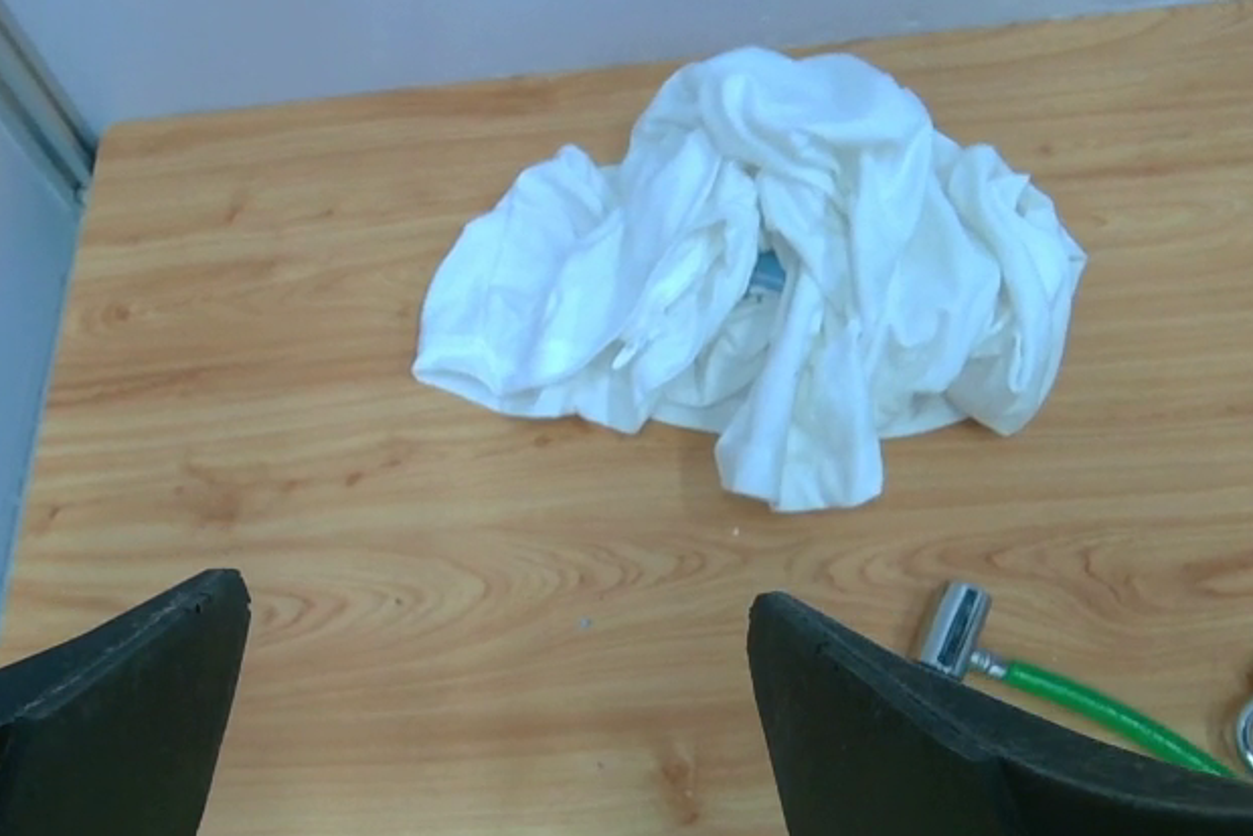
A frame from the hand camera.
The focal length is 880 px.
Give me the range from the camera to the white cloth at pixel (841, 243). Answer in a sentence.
Relative to the camera, the white cloth at pixel (841, 243) sits at a depth of 14.3 inches.

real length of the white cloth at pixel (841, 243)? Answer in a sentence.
The true length of the white cloth at pixel (841, 243), not its pixel size, is 11.0 inches.

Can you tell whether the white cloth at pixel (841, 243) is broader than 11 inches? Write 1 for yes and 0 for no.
0

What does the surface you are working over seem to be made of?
Wood or wood-look laminate.

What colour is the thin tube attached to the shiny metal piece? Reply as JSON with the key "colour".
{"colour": "green"}

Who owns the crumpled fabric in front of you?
Can't tell from the photo.

